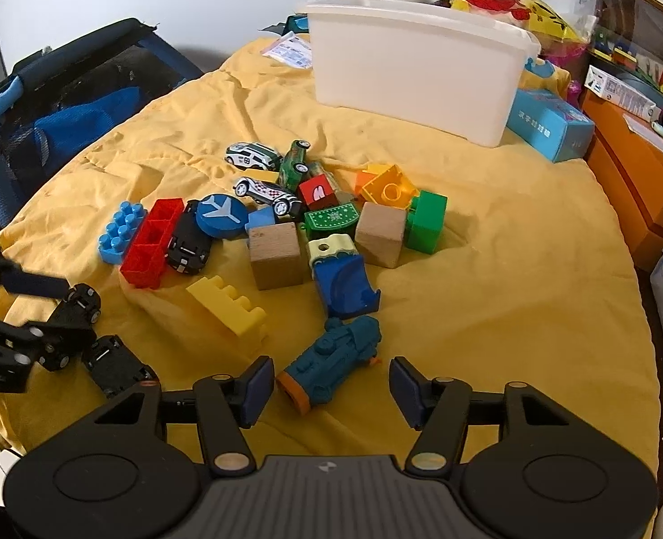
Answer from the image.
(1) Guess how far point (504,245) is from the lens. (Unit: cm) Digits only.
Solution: 22.8
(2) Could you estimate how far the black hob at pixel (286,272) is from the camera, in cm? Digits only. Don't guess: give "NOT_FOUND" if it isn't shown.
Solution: NOT_FOUND
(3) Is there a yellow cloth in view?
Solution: Yep
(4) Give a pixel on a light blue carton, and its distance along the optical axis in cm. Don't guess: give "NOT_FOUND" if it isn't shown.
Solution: (548,123), 32.1 cm
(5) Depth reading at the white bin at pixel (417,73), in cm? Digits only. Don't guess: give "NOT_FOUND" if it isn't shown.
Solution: 30.8
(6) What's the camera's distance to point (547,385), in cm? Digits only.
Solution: 15.6
